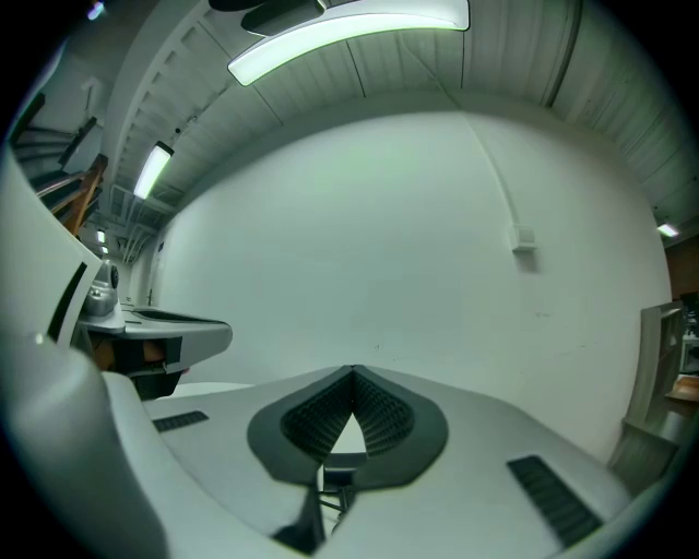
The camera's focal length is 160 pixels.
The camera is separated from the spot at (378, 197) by 55.9 cm.
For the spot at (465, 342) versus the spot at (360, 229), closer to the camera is the spot at (465, 342).
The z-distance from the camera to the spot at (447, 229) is 47.0 cm.
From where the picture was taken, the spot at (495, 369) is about 35.9 cm away.
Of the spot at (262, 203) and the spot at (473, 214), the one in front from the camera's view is the spot at (473, 214).
